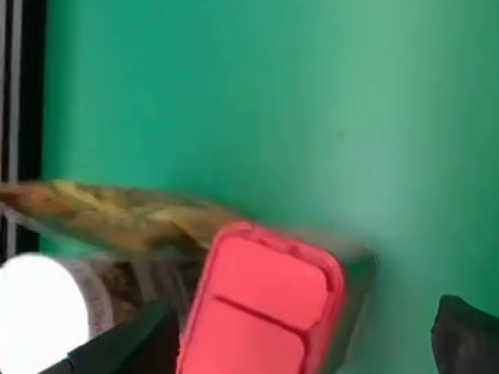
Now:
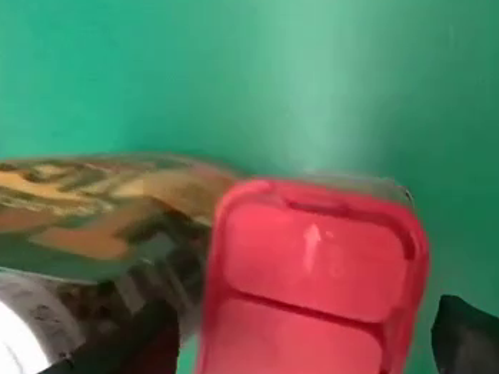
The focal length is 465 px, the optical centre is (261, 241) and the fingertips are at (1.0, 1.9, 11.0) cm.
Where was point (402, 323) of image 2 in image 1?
[320, 335]
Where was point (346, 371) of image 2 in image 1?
[280, 361]
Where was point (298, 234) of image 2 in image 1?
[261, 262]
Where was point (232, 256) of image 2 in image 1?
[217, 269]
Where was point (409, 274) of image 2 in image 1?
[329, 301]
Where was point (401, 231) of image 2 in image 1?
[326, 272]
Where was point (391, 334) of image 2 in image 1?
[312, 341]
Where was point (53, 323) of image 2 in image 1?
[95, 292]
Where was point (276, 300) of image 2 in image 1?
[241, 304]
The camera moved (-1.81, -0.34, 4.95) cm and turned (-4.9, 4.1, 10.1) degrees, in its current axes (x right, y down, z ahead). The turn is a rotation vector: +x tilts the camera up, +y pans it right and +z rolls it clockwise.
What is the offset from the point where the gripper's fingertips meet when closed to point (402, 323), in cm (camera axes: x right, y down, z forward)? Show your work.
In image 1: (320, 335)
Lens distortion: small
Corrected for the turn = (320, 335) rotated by (4.9, -4.1, -10.1) degrees = (298, 285)
Disparity in x = 298 - 402 = -104 px
Pixels from centre = 298 - 261 = 37 px
Depth = (focal length * move right - pixels from centre * move ahead) / disparity = (465 * (-1.81) - 37 * 4.95) / (-104) = (-841.65 - 183.15) / (-104) = -1024.8 / (-104) = 9.9 cm
Right of the camera = (x - centre x) * depth / focal length = (402 - 261) * 9.9 / 465 = 3.0 cm
Down from the camera = (y - centre y) * depth / focal length = (323 - 241) * 9.9 / 465 = 1.7 cm
From the fingertips = (right, down, depth) - fingertips = (3.0, 1.7, 9.9) - (1.0, 1.9, 11.0) = (2.0, -0.2, -1.1) cm
Would the fingertips close on that exact spot? yes
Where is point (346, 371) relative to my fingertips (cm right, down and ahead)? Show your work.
In image 1: (280, 361)
Lens distortion: small
Corrected for the turn = (280, 361) rotated by (4.9, -4.1, -10.1) degrees = (264, 317)
Disparity in x = 264 - 346 = -82 px
Pixels from centre = 264 - 261 = 3 px
Depth = (focal length * move right - pixels from centre * move ahead) / disparity = (465 * (-1.81) - 3 * 4.95) / (-82) = (-841.65 - 14.85) / (-82) = -856.5 / (-82) = 10.4 cm
Right of the camera = (x - centre x) * depth / focal length = (346 - 261) * 10.4 / 465 = 1.9 cm
Down from the camera = (y - centre y) * depth / focal length = (371 - 241) * 10.4 / 465 = 2.9 cm
From the fingertips = (right, down, depth) - fingertips = (1.9, 2.9, 10.4) - (1.0, 1.9, 11.0) = (0.9, 1.0, -0.6) cm
Would the fingertips close on that exact spot? yes
